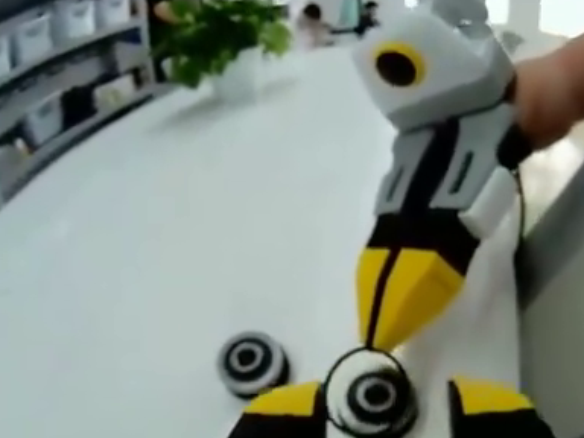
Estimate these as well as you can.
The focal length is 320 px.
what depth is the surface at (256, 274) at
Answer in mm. 265
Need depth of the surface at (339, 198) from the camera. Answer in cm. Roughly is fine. 33
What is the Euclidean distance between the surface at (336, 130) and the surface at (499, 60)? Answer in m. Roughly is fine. 0.38
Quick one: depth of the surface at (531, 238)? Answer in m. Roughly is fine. 0.21
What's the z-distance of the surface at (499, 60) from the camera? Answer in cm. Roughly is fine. 12
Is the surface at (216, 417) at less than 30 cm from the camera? yes
